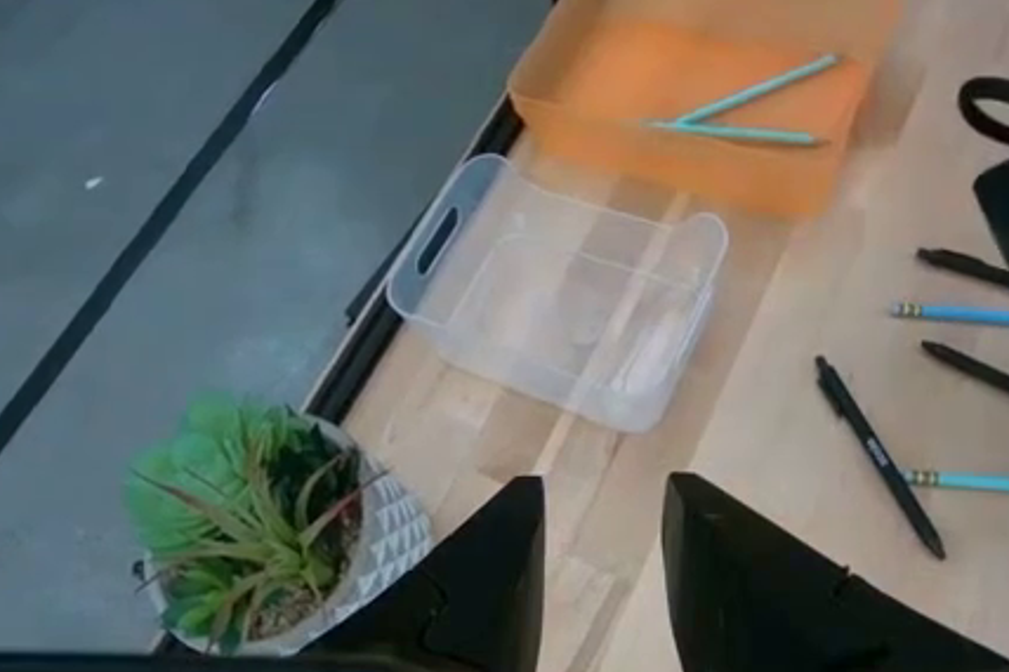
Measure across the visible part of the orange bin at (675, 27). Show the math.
Real span ~ 26.0 cm
Edges: (547, 21), (859, 105)
Apparent span = sqrt((859 - 547)**2 + (105 - 21)**2) = 323 px
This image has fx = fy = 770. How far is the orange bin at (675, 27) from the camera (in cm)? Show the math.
Depth = focal length * real span / apparent span = 770 * 26.0 / 323 = 62.0 cm
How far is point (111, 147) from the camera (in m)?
2.00
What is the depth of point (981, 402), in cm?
48.3
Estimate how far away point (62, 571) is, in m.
1.49
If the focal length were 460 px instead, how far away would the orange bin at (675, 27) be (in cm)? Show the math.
Depth = focal length * real span / apparent span = 460 * 26.0 / 323 = 37.0 cm
